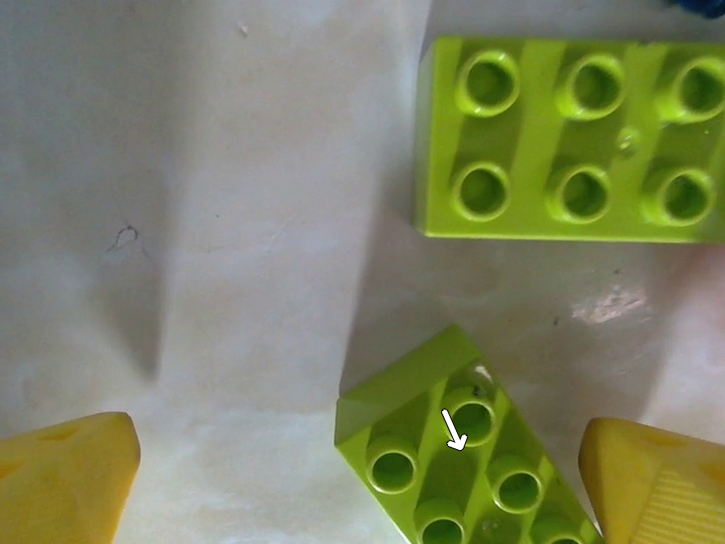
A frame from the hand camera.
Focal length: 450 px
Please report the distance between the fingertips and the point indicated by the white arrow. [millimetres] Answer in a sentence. Right now, the point indicated by the white arrow is 23 mm from the gripper tips.
